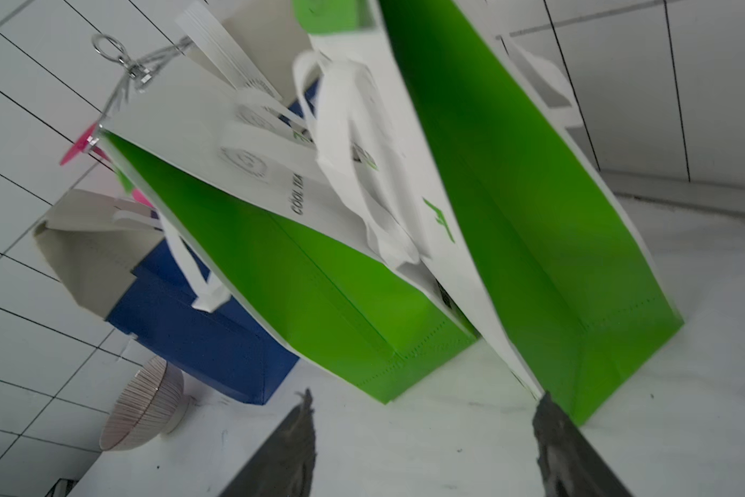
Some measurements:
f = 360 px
Tell me the sideways distance I'd have to cover to line up with the white handle at (x=341, y=103). Answer: Left by 3.0 cm
Lateral offset, tool tip to the bag at (x=102, y=244)? Answer: Left by 27.6 cm
Along the line the hand is pointing, how far ahead of the fingertips does the bag at (x=102, y=244) lie? Answer: 19.8 cm
In camera terms, does the TCP go up or down to point at the white handle at (x=341, y=103)? Answer: Up
